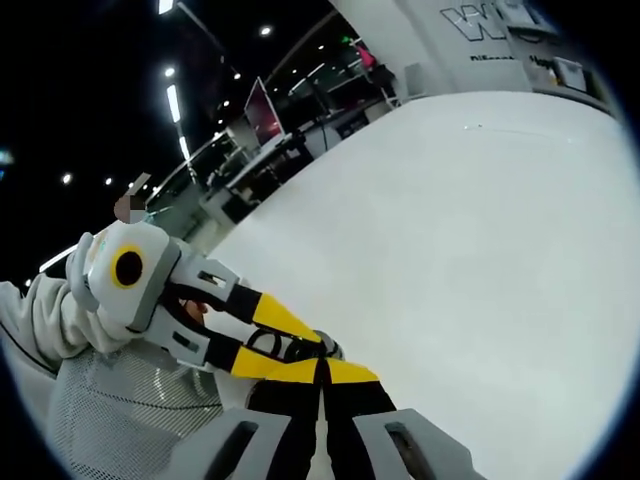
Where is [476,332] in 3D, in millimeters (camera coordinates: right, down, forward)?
(94, 48, 98)

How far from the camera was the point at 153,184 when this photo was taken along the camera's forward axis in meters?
3.299

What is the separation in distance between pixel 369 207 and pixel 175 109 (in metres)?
3.428

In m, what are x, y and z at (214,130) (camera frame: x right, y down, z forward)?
(-2.128, -2.422, 3.241)

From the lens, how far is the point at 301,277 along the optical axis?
0.232 metres

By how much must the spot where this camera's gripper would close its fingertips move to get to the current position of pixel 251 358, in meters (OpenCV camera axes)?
(-0.054, 0.011, 0.003)

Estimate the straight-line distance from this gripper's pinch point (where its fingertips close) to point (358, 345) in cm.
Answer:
2.6

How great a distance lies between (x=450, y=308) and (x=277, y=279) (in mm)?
195

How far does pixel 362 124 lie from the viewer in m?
1.887

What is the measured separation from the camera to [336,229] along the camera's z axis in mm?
265

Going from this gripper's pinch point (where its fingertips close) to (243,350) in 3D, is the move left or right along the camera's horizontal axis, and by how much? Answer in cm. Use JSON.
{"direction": "left", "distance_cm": 6.0}

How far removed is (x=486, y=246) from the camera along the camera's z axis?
132 millimetres

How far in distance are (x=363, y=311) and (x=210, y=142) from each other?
4.505 m

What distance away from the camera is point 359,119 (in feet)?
6.088

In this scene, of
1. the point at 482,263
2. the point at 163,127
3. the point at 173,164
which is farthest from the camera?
the point at 173,164

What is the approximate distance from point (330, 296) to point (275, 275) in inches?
4.00

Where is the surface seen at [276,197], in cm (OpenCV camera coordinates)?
(-12.5, -15.2, 54.8)

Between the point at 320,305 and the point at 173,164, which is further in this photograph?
the point at 173,164

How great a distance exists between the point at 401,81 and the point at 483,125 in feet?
6.807

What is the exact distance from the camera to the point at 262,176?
335.5cm

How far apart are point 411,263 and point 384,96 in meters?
2.464

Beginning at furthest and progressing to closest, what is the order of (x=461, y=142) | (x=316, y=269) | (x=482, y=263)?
(x=461, y=142) > (x=316, y=269) > (x=482, y=263)

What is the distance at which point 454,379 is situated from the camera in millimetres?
87

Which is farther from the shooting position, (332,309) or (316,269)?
(316,269)

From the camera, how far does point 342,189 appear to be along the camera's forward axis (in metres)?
0.350

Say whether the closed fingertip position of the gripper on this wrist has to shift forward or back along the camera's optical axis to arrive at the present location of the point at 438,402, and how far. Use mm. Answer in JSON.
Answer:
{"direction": "back", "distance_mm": 43}

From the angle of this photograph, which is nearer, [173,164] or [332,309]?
[332,309]
